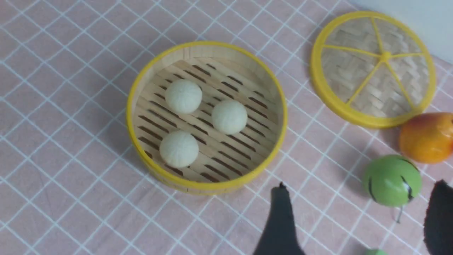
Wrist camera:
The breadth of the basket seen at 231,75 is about 0.217 metres.
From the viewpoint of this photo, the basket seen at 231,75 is 0.495 metres away.
